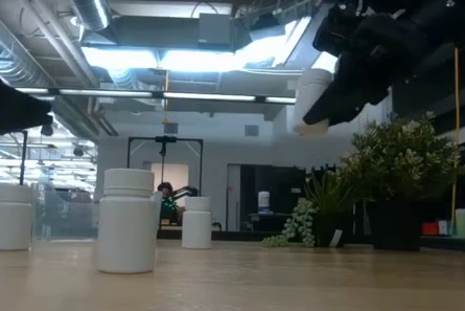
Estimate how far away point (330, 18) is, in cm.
38.9
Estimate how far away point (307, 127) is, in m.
0.421
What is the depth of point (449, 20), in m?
0.369
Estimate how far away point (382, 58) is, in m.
0.338
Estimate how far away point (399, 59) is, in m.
0.307
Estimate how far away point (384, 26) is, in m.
0.311
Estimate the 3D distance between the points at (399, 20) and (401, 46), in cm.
10.6
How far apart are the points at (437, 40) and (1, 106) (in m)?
0.507
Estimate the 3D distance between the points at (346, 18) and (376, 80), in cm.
7.9
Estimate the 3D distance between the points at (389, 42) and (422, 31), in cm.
9.9
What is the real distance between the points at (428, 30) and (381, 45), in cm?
11.0
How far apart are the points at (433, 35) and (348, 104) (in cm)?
12.0
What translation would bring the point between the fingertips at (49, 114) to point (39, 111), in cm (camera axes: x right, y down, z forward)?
0.1, 0.3, -3.3
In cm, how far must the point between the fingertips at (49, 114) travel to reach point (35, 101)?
3.7
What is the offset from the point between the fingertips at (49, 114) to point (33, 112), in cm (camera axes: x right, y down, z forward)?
-0.4, 0.5, -3.7
